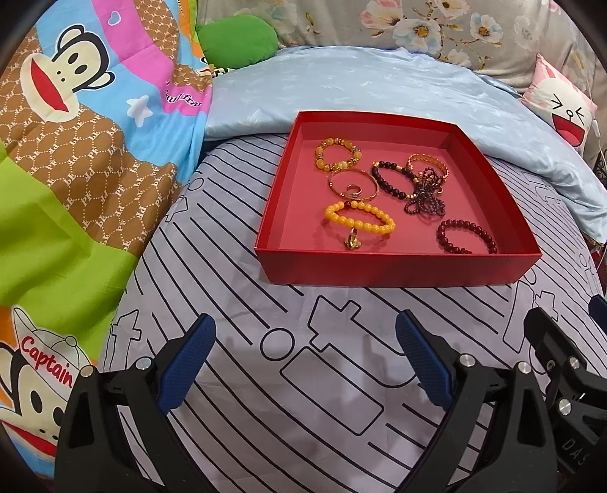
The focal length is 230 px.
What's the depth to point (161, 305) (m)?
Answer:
0.18
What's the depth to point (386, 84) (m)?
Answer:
0.40
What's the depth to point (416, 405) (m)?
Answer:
0.12
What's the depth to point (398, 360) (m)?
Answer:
0.14
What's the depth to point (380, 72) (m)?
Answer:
0.47
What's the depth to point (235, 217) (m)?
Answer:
0.24
